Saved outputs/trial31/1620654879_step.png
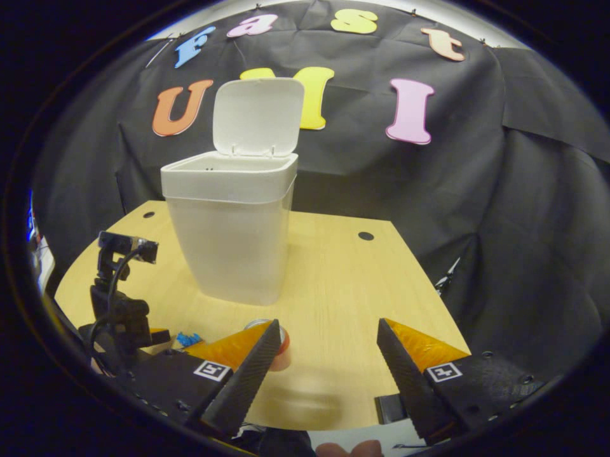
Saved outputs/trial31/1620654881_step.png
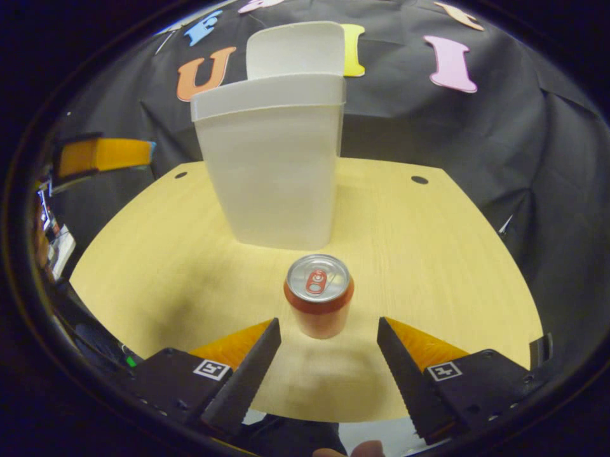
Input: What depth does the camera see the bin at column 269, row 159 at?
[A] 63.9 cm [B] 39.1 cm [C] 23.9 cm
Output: [C] 23.9 cm
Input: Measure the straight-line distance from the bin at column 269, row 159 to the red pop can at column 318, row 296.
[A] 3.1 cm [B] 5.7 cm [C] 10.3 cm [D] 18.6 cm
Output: [D] 18.6 cm
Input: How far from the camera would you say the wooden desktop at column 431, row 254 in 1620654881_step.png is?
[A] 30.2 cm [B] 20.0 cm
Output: [A] 30.2 cm
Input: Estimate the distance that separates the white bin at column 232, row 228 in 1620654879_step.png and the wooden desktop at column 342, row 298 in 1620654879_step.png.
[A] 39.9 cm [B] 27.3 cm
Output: [B] 27.3 cm
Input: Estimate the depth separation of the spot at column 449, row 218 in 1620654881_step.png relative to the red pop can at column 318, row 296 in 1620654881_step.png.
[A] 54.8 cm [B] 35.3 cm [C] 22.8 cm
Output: [C] 22.8 cm
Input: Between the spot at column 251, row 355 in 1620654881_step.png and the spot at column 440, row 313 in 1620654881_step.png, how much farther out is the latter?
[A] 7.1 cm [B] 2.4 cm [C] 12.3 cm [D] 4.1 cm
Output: [C] 12.3 cm
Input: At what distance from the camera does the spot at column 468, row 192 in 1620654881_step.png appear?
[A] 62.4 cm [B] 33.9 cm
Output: [A] 62.4 cm
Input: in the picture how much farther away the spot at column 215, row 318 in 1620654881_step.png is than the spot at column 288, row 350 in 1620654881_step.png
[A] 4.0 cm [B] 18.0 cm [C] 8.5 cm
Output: [A] 4.0 cm
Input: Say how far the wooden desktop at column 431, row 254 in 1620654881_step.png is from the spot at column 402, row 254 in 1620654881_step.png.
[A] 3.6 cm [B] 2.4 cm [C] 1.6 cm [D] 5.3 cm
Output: [D] 5.3 cm
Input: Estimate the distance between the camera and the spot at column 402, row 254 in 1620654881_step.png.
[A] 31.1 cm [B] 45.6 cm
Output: [A] 31.1 cm
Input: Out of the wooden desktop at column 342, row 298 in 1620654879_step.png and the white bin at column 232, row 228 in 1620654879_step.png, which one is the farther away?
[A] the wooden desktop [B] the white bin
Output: [A] the wooden desktop
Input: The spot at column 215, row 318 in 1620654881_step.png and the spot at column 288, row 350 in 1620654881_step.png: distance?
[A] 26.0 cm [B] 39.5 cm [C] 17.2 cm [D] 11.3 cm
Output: [D] 11.3 cm
